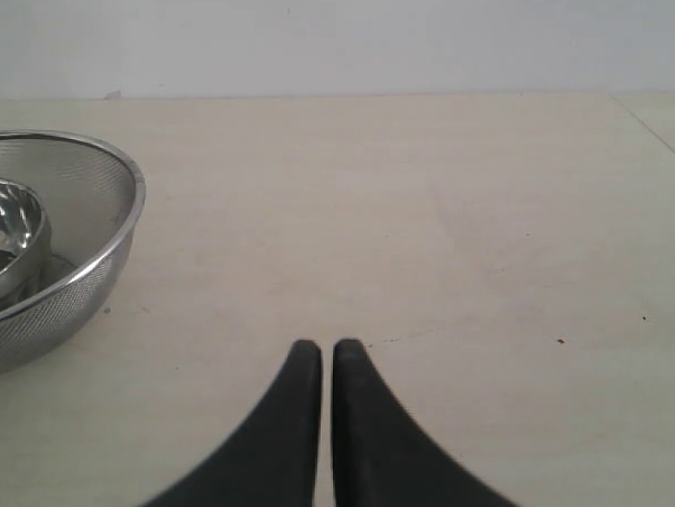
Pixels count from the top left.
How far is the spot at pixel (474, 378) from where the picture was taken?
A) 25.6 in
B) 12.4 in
B) 12.4 in
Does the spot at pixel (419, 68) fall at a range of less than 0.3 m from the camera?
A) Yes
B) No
B) No
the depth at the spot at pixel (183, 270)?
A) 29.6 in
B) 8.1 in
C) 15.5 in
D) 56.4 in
C) 15.5 in
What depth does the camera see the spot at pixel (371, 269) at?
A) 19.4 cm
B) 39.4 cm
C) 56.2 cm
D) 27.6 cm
B) 39.4 cm
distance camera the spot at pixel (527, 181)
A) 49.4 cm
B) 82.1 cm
A) 49.4 cm
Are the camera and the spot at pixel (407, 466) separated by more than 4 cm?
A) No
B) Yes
B) Yes
